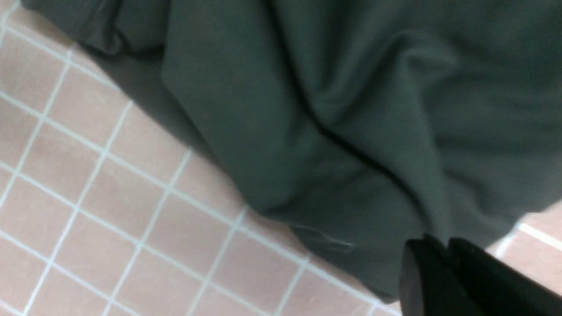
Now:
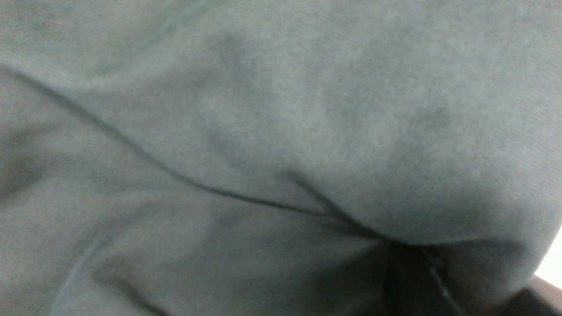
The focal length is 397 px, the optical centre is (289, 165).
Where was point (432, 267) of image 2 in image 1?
on the gripper
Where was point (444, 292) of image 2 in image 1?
on the gripper
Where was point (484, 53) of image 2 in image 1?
out of view
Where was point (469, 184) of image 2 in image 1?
out of view
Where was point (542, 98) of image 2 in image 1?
out of view
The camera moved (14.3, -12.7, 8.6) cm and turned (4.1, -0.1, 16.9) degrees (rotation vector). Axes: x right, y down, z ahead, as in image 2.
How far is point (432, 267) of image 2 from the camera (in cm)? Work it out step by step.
Match in image 1: it moves with the camera, so can't triangulate
Estimated depth ≈ 9.4 cm
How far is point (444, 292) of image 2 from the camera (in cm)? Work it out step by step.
Match in image 1: it moves with the camera, so can't triangulate
Estimated depth ≈ 8.5 cm
